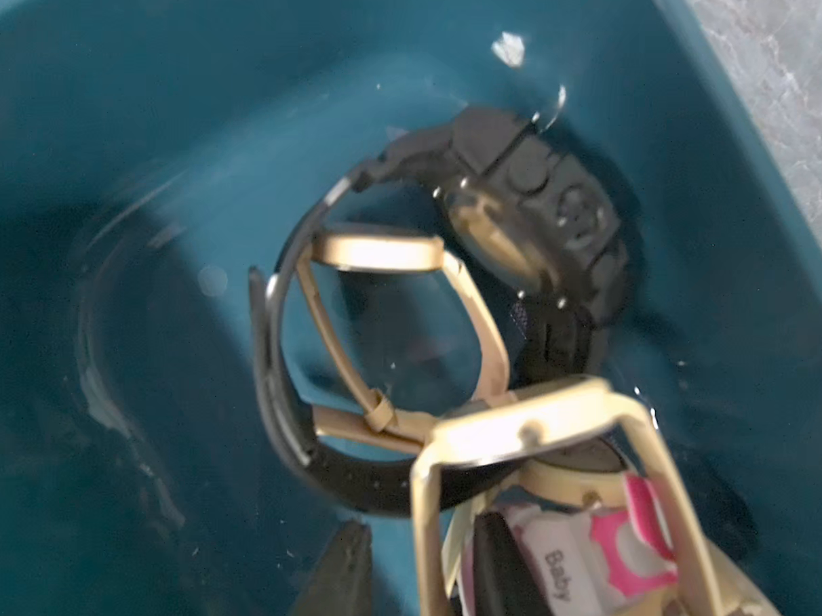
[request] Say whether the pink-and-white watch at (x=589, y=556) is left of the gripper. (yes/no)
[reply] No
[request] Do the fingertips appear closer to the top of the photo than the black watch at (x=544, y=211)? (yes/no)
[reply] No
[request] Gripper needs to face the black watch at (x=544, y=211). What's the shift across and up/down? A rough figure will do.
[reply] 2 cm right and 6 cm up
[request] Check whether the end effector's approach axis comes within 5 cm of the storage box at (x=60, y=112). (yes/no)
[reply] No
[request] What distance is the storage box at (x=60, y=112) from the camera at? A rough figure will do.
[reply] 9 cm
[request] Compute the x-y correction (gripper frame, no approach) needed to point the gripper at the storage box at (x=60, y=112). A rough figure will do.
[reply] 7 cm left and 8 cm up
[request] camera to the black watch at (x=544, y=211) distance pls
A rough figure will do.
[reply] 9 cm
